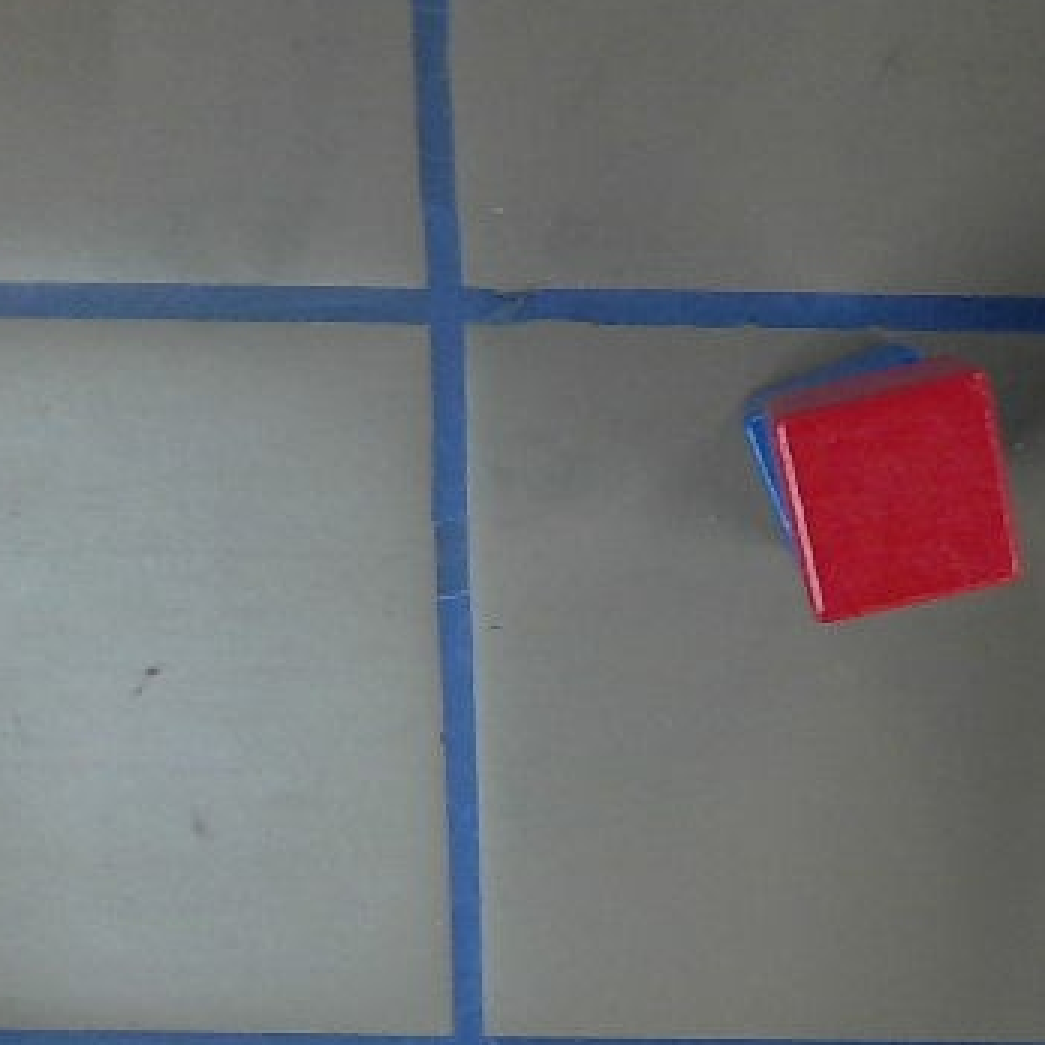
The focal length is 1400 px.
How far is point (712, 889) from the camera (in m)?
0.450
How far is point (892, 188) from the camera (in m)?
0.387
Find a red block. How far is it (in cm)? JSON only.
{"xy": [886, 456], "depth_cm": 31.8}
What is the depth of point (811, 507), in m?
0.321
